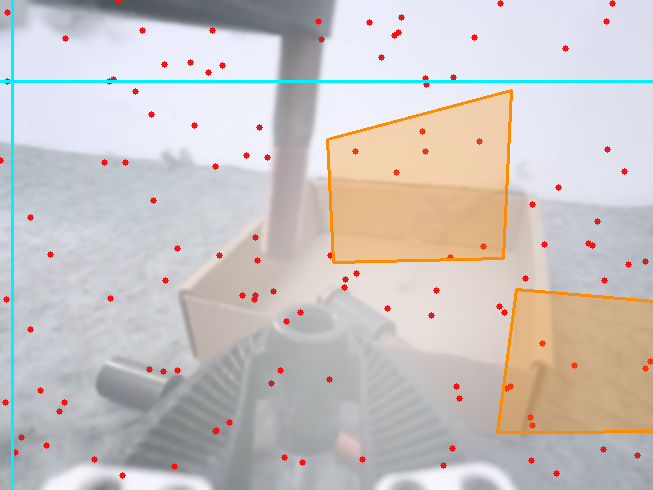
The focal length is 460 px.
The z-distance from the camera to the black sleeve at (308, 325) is 12.9 centimetres.
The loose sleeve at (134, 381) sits 20.6 centimetres from the camera.
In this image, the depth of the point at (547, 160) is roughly 42.0 centimetres.
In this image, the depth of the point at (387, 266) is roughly 32.2 centimetres.
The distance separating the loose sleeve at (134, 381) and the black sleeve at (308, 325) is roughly 11.9 centimetres.
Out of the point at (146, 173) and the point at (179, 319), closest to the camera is the point at (179, 319).
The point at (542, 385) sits 17.7 centimetres from the camera.
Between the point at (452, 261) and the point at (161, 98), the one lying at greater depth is the point at (161, 98).
